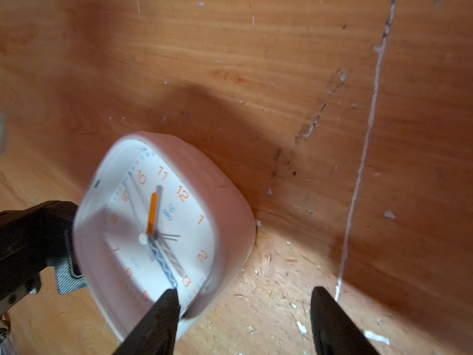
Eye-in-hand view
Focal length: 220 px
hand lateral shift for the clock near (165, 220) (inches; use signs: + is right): -2
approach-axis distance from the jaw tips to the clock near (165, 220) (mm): 46
